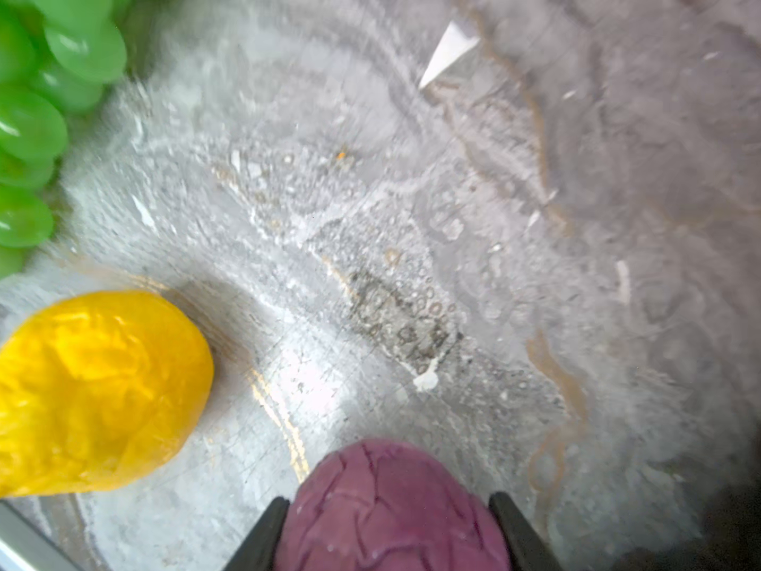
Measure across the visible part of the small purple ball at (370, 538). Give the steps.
True size: about 4.6 cm
Edges: (280, 538), (503, 538)
Size in the image = 503 - 280 = 223 px
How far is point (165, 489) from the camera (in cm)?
13.3
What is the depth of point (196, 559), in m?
0.13
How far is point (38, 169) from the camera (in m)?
0.12
